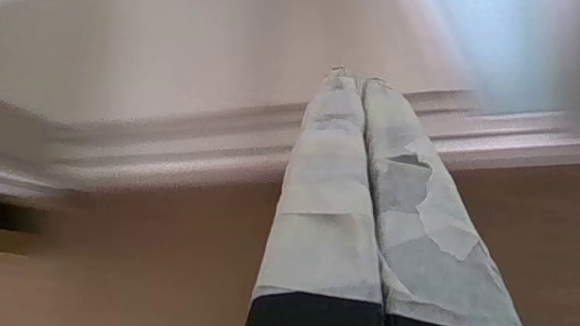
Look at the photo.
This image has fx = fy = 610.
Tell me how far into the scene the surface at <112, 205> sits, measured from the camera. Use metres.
1.151
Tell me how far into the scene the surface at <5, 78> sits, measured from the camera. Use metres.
0.956
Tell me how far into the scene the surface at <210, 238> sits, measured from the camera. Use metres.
1.048
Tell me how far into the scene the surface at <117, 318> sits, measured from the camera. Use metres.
1.076
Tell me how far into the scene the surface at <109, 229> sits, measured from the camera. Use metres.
1.137
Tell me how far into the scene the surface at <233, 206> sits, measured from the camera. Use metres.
1.043
